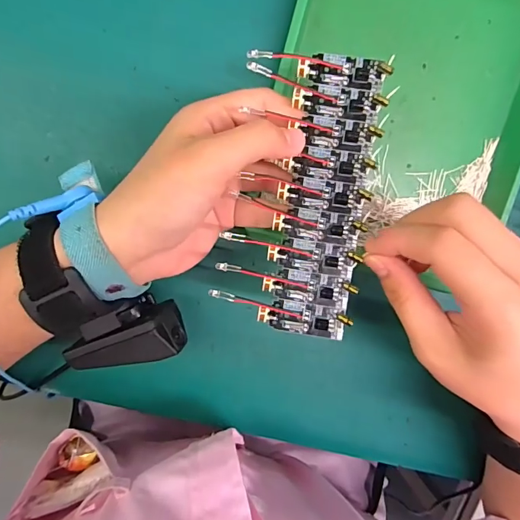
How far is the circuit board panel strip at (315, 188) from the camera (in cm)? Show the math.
Edge pixels: (326, 53), (282, 331)
Real size ≈ 14.0 cm
Size in the image = √((326 − 282)² + (331 − 53)²) = 281 px
Focal length ≈ 420 px
Depth = focal length × real size ÷ size in the image = 420 × 14.0 ÷ 281 = 20.9 cm
